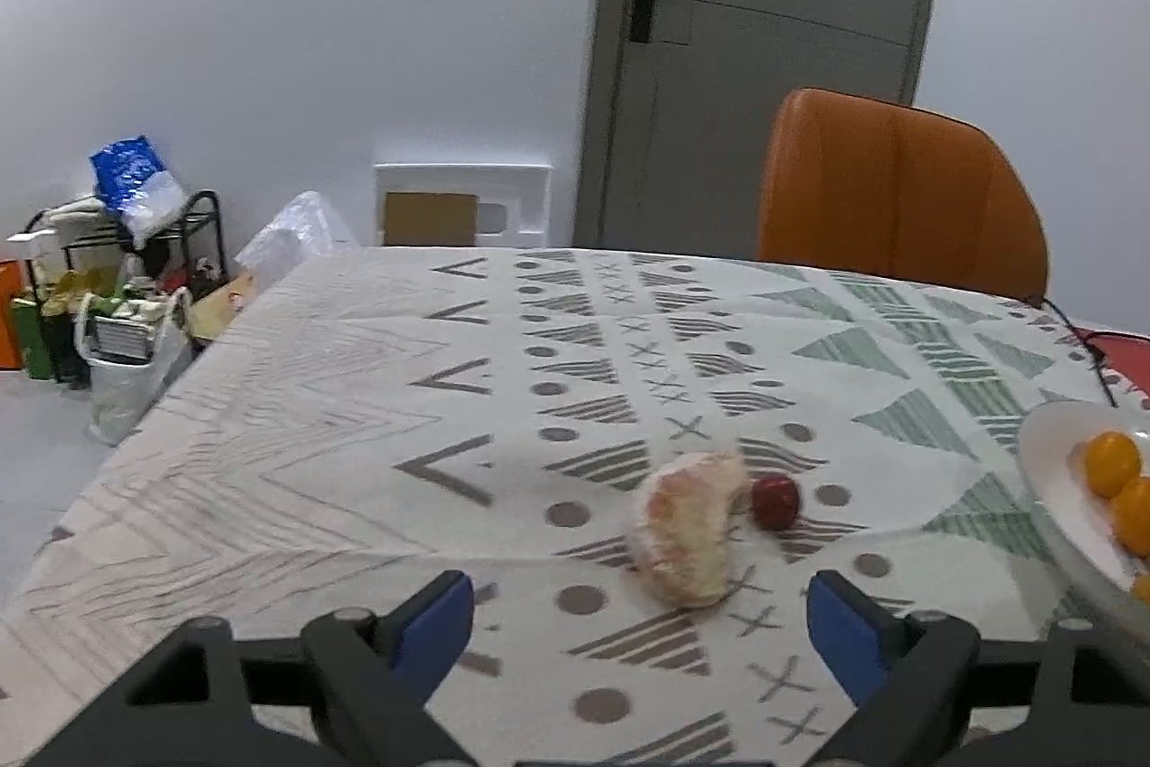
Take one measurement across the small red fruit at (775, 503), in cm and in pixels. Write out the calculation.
Real span: about 2.5 cm
Opposite edges: (775, 474), (775, 531)
Span in the image = 531 - 474 = 57 px
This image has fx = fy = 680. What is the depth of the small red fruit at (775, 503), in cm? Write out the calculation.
Depth = focal length * real span / span in the image = 680 * 2.5 / 57 = 29.8 cm
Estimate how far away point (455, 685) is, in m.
0.203
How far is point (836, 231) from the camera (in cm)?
79.0
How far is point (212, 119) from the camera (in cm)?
139.7
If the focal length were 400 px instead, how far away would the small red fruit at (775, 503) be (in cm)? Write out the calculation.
Depth = focal length * real span / span in the image = 400 * 2.5 / 57 = 17.5 cm
